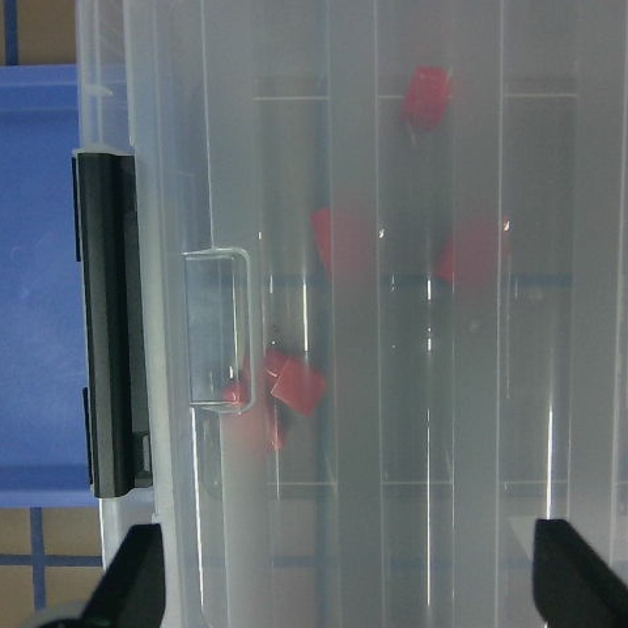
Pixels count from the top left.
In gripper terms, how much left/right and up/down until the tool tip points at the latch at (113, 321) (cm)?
Left 10.6 centimeters, up 3.9 centimeters
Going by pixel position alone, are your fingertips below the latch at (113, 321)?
Yes
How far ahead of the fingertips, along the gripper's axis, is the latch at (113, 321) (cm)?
14.8 centimeters
